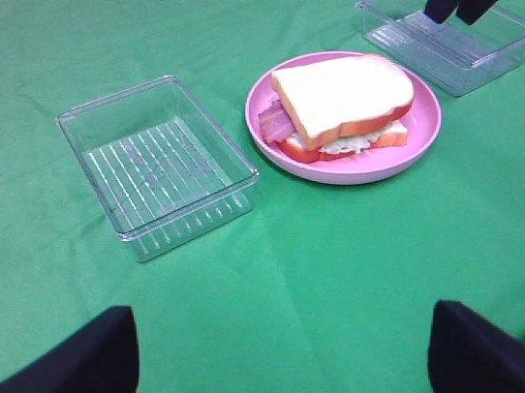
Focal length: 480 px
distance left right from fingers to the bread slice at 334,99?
right 6.1cm

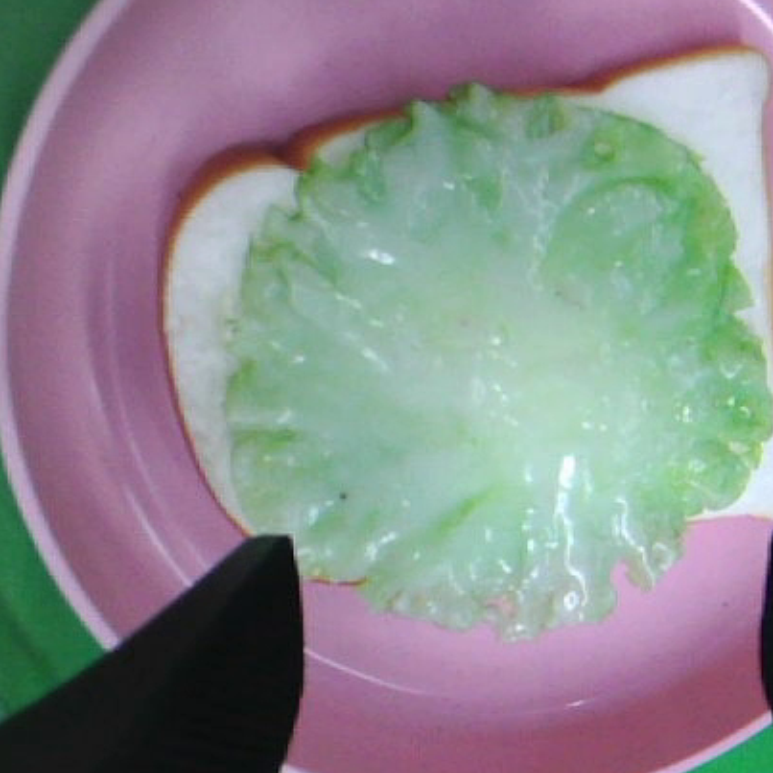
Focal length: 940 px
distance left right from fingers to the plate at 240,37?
left 5.4cm

